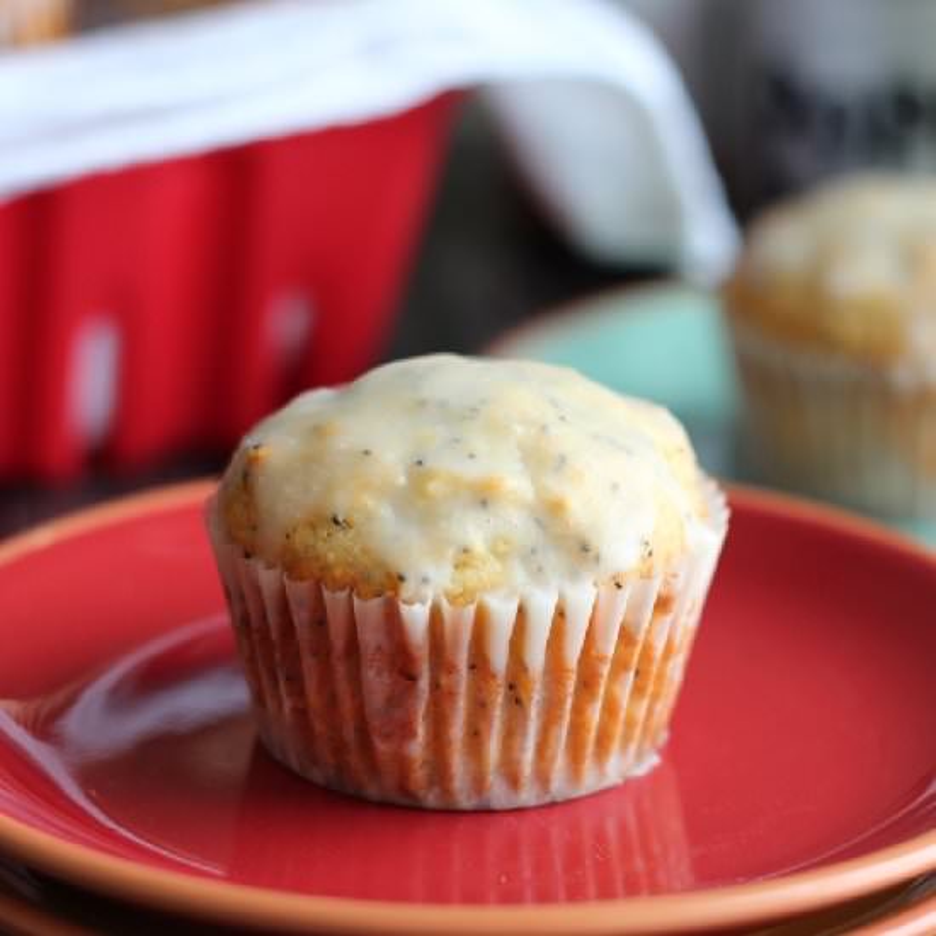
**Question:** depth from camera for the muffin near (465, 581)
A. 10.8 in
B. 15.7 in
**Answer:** B. 15.7 in

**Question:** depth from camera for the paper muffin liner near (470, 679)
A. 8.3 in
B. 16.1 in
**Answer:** B. 16.1 in

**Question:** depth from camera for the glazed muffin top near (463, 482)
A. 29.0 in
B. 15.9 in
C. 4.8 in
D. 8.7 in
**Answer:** B. 15.9 in

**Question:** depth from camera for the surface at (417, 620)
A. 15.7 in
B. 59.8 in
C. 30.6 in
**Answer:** A. 15.7 in

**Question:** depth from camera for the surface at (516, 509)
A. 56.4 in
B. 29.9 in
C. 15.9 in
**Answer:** C. 15.9 in

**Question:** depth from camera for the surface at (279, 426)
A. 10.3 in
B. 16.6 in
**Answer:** B. 16.6 in

